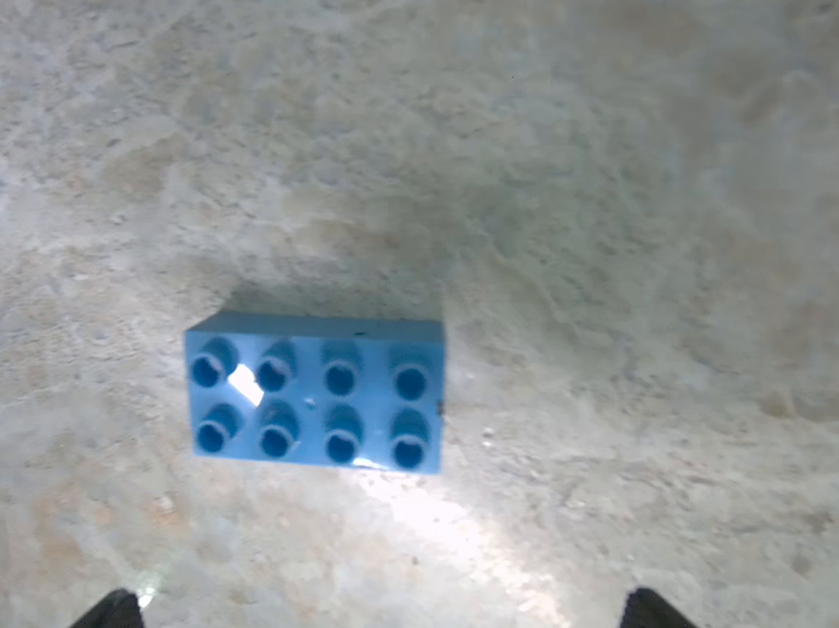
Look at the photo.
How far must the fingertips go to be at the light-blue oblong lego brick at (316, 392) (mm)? The light-blue oblong lego brick at (316, 392) is 46 millimetres away.
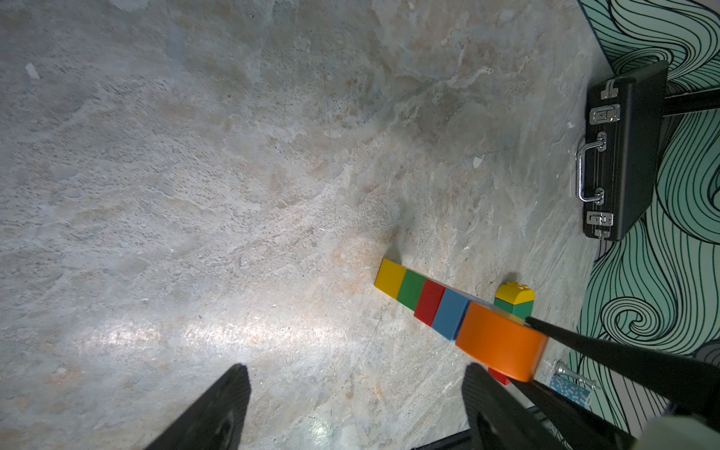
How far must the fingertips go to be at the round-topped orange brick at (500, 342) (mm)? The round-topped orange brick at (500, 342) is 117 millimetres away.
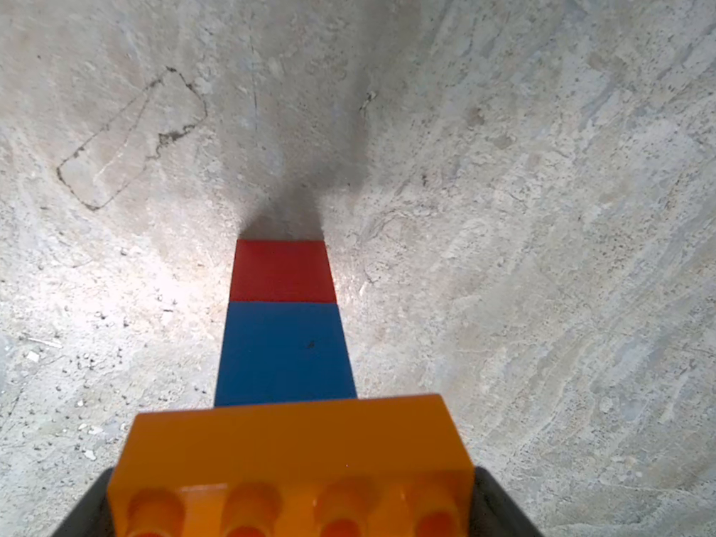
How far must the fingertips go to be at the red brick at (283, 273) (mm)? The red brick at (283, 273) is 72 millimetres away.
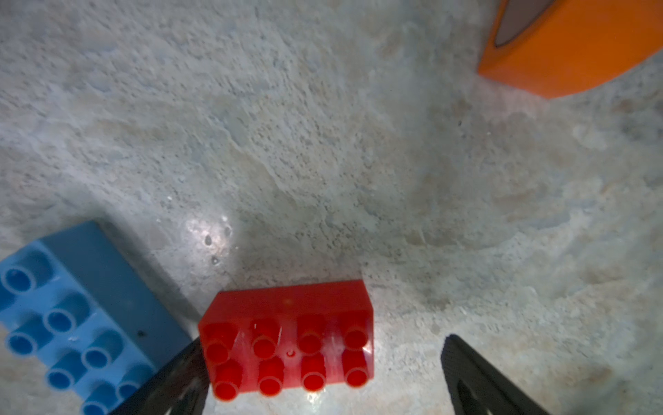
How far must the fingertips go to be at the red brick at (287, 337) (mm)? The red brick at (287, 337) is 19 millimetres away.
